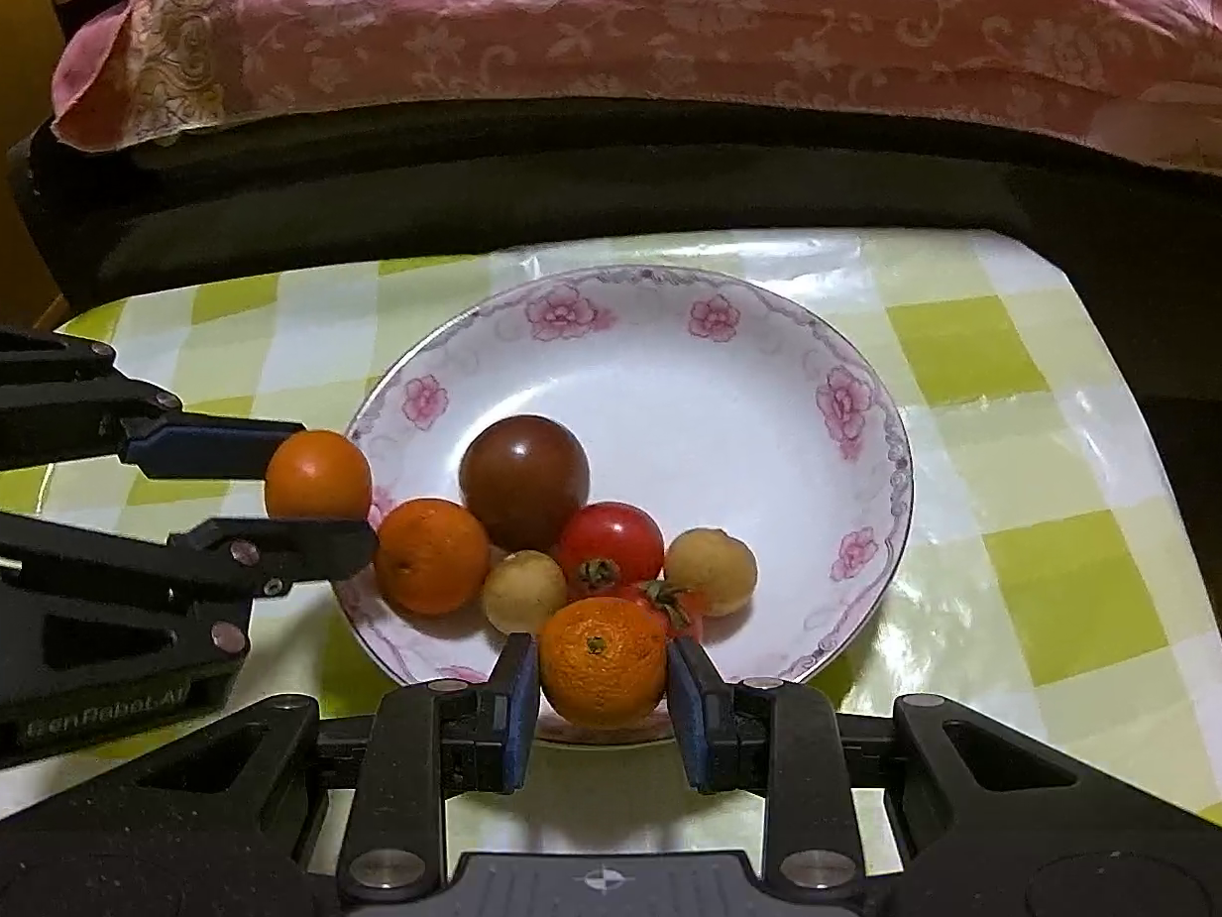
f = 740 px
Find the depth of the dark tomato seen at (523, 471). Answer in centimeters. It's 21.1 centimeters away.
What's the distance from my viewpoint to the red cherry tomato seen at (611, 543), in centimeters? Depth: 20.3 centimeters.
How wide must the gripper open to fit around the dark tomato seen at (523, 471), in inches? About 1.4 inches across.
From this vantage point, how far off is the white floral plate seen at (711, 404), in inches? The white floral plate seen at (711, 404) sits about 10.3 inches away.
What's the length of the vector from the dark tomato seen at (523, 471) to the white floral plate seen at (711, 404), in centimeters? That's roughly 8.3 centimeters.
